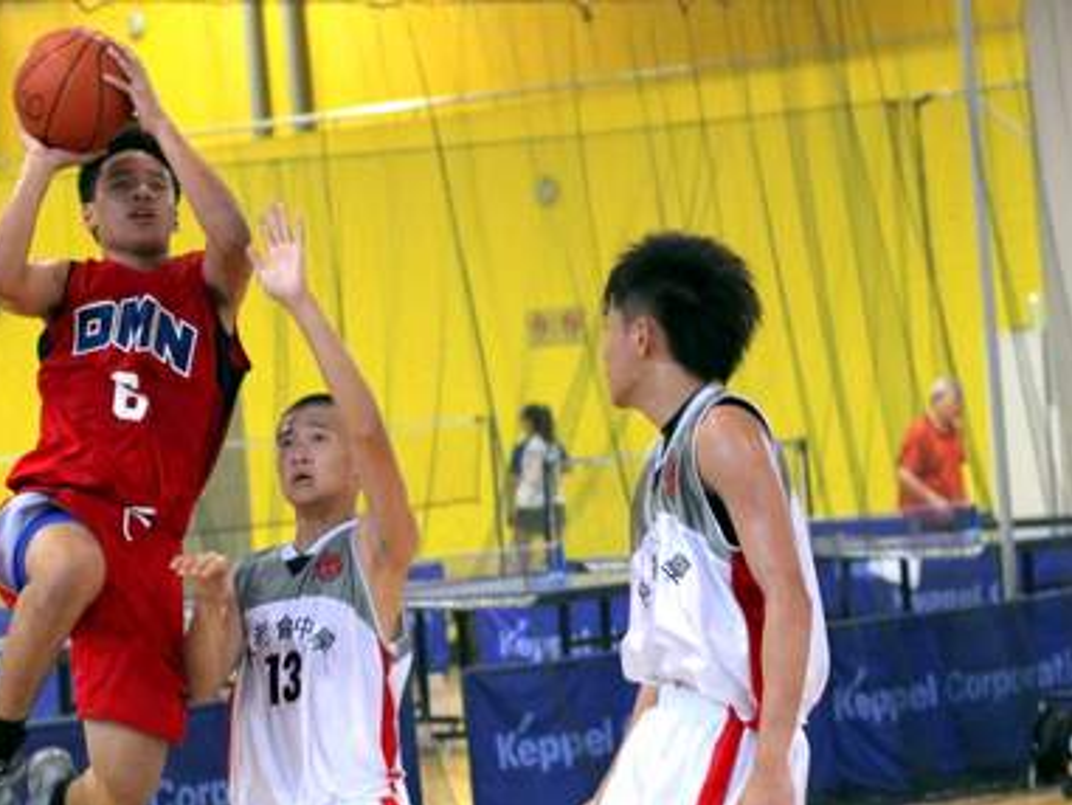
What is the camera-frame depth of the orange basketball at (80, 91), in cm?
796.9
